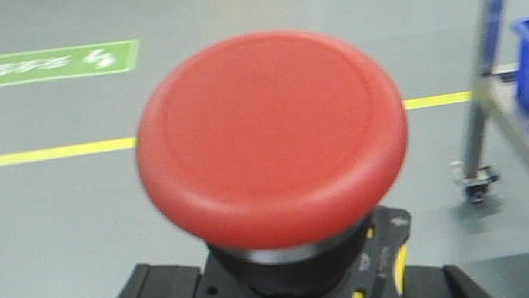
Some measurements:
Let's figure out how wide the red button is.
Answer: 4.3 cm
